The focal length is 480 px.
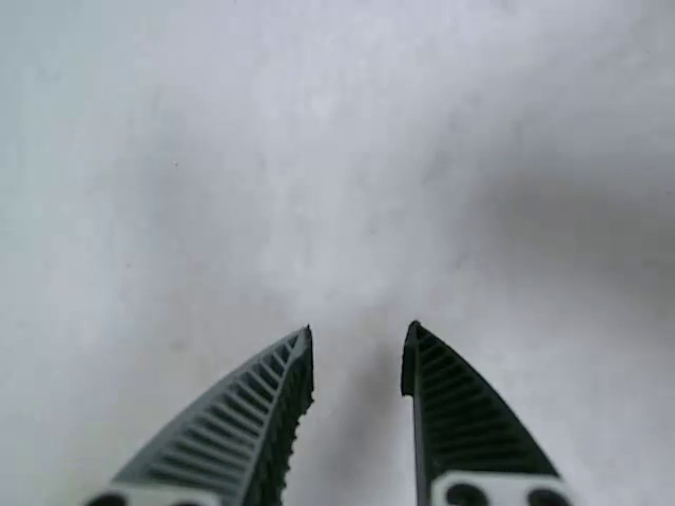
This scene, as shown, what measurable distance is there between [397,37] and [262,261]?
0.284 ft

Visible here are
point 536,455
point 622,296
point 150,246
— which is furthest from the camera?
point 150,246

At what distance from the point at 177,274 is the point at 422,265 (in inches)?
3.26

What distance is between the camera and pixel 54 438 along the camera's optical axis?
0.164m

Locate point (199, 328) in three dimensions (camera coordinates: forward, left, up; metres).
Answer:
(0.157, 0.045, -0.025)

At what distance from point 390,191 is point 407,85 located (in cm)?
3.5

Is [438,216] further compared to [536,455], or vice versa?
[438,216]

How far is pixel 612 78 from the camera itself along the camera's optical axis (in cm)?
13.7

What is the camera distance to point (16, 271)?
0.181 meters

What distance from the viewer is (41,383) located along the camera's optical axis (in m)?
0.170

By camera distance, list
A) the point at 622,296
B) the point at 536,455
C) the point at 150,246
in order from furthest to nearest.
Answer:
the point at 150,246, the point at 622,296, the point at 536,455

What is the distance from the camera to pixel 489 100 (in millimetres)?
146

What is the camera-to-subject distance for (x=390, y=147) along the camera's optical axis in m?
0.151

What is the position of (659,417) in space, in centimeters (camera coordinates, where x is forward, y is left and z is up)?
(11.8, -8.0, -4.1)

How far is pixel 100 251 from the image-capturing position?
0.569ft

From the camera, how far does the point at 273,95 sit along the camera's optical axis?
0.166m

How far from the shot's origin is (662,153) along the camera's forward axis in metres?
0.130

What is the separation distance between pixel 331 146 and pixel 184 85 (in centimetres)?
6.4

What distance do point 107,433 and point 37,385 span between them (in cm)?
3.5

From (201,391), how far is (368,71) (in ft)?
0.385

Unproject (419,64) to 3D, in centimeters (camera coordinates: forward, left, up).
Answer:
(15.4, -2.6, 6.0)

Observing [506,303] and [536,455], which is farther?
[506,303]
